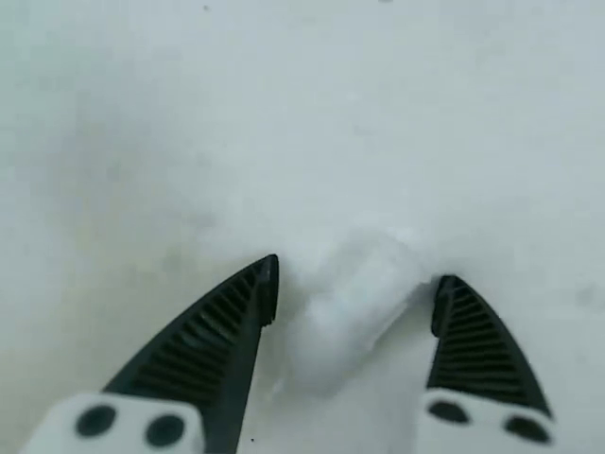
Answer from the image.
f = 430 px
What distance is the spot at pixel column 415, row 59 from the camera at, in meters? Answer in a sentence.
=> The distance between the lens and the spot at pixel column 415, row 59 is 0.108 meters.
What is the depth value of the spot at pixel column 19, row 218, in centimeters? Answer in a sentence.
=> The spot at pixel column 19, row 218 sits 13.5 centimeters from the camera.
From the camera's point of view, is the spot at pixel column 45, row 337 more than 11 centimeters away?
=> Yes
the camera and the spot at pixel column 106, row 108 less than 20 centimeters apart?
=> Yes
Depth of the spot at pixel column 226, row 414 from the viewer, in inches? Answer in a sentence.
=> Seen from the camera, the spot at pixel column 226, row 414 lies at a depth of 3.6 inches.
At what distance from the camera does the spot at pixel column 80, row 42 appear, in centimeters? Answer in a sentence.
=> The camera sees the spot at pixel column 80, row 42 at a depth of 11.5 centimeters.
